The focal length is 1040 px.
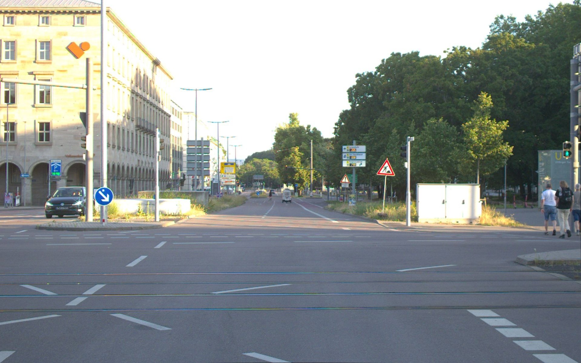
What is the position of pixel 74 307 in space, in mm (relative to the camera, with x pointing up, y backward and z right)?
(-1455, -11726, -2425)

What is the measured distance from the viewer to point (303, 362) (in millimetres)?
8325

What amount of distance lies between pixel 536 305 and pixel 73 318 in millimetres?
5204

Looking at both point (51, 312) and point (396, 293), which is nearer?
point (51, 312)

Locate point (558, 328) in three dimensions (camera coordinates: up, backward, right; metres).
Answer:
(-1.47, -10.16, 2.65)

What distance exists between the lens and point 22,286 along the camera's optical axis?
14175 millimetres

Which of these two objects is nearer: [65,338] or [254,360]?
[254,360]

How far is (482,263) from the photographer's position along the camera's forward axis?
18747mm

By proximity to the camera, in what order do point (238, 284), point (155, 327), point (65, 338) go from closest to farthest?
point (65, 338)
point (155, 327)
point (238, 284)

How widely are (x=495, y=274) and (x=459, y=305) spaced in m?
4.43

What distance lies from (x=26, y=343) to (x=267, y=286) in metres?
5.55

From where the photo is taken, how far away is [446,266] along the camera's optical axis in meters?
18.1

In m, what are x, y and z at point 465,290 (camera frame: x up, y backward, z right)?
(-1.49, -13.73, 2.34)

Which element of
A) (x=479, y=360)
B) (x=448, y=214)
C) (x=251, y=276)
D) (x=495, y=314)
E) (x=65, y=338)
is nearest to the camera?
(x=479, y=360)

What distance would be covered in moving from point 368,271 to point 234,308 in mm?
5342

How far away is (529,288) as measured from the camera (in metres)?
14.0

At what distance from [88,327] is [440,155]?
49568mm

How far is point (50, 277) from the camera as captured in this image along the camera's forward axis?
51.2ft

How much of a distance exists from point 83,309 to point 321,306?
270 centimetres

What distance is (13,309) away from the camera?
1157cm

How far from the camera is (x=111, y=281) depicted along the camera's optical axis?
592 inches

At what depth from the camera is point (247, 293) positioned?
13332 millimetres

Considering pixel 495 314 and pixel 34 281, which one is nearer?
pixel 495 314
